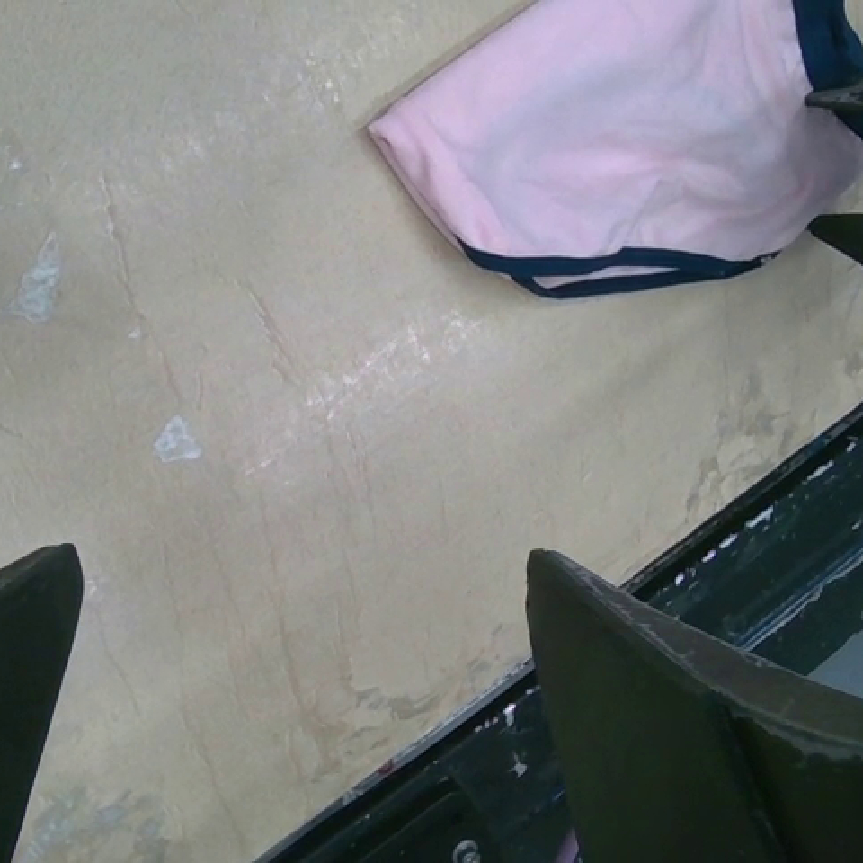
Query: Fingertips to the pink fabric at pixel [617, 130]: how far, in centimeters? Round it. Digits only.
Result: 26
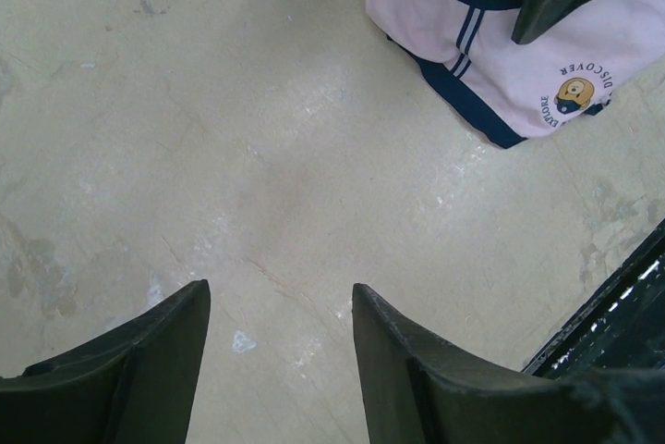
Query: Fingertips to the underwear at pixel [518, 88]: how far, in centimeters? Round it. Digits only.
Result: 20
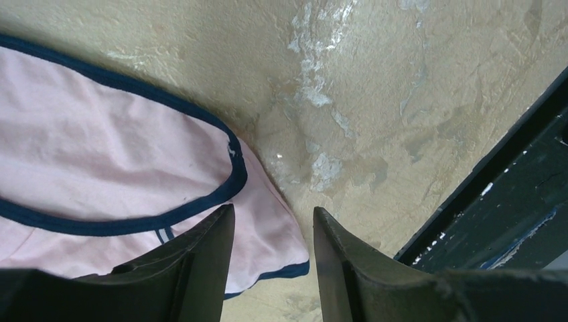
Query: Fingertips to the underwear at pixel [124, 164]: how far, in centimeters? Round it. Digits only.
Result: 8
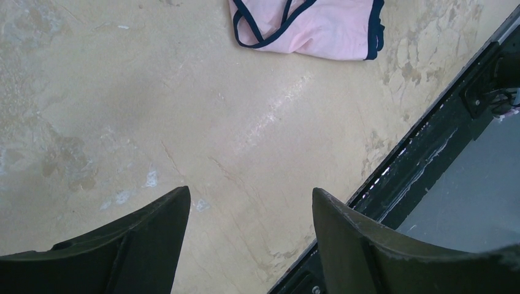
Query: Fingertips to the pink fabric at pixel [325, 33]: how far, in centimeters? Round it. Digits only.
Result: 26
